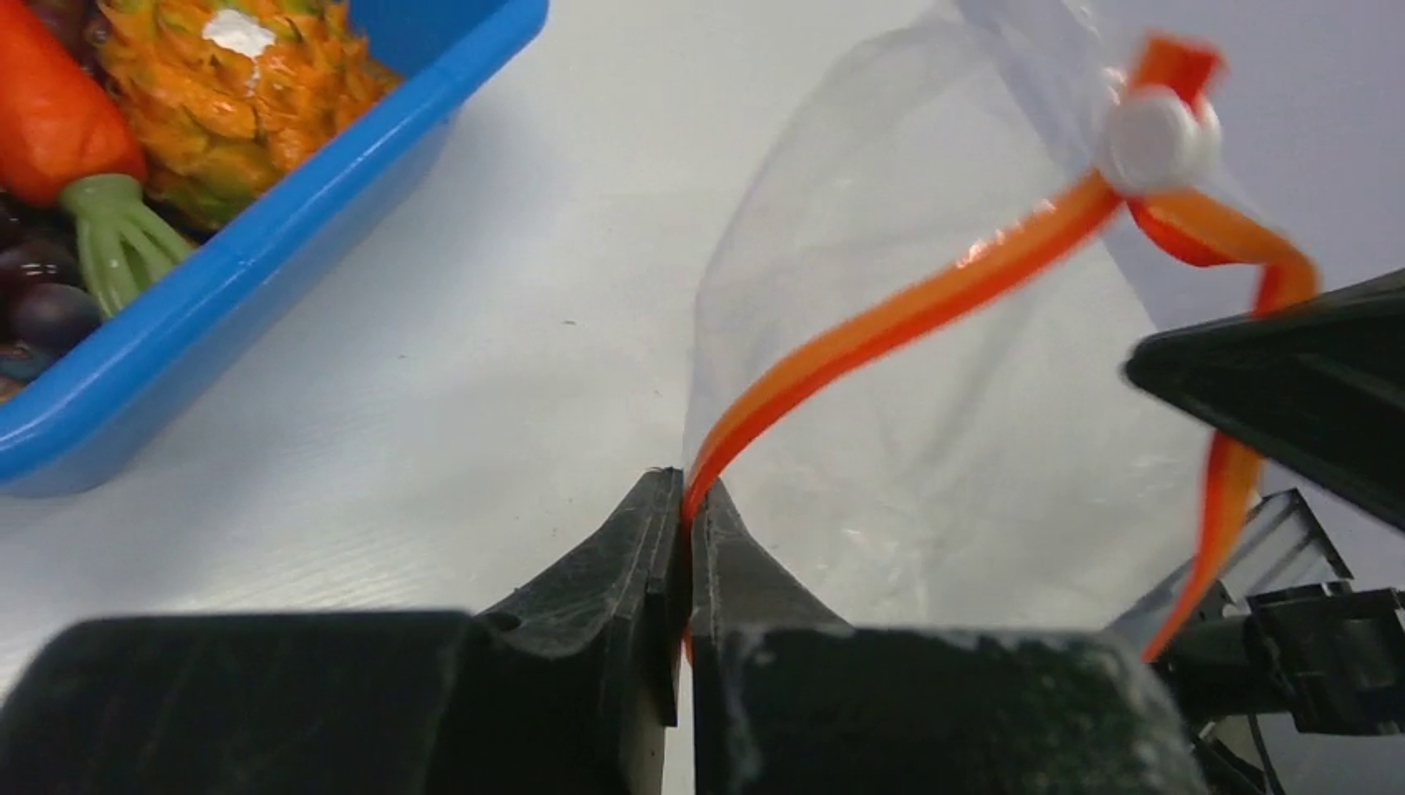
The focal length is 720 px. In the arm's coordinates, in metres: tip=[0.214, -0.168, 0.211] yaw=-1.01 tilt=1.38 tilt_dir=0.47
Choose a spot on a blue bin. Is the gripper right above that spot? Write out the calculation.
Blue bin: pixel (100, 404)
Spot straight below the gripper: (493, 633)
Error right in the picture: about -0.127 m
Error up in the picture: about 0.028 m
Picture right, in the arm's axes = (cos(yaw), sin(yaw)) = (cos(-1.01), sin(-1.01)) = (0.532, -0.847)
Picture up, in the arm's axes = (-sin(yaw), cos(yaw)) = (0.847, 0.532)
Move = error right * picture right + error up * picture up = -0.127 * (0.532, -0.847) + 0.028 * (0.847, 0.532) = (-0.044, 0.122) m
Goal = tip + move = (0.214, -0.168) + (-0.044, 0.122) = (0.170, -0.046) m
Distance to move = sqrt((-0.044)^2 + 0.122^2) = 0.130 m
Lined up (within 0.02 m)? 0.130 >= 0.02, so no
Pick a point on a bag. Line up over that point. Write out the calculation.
Bag: pixel (973, 489)
Spot straight below the gripper: (493, 633)
Error right in the picture: about 0.308 m
Error up in the picture: about 0.122 m
Picture right, in the arm's axes = (cos(yaw), sin(yaw)) = (cos(-1.01), sin(-1.01)) = (0.532, -0.847)
Picture up, in the arm's axes = (-sin(yaw), cos(yaw)) = (0.847, 0.532)
Move = error right * picture right + error up * picture up = 0.308 * (0.532, -0.847) + 0.122 * (0.847, 0.532) = (0.267, -0.196) m
Goal = tip + move = (0.214, -0.168) + (0.267, -0.196) = (0.481, -0.364) m
Distance to move = sqrt(0.267^2 + (-0.196)^2) = 0.331 m
Already lined up (within 0.02 m)? 0.331 >= 0.02, so no
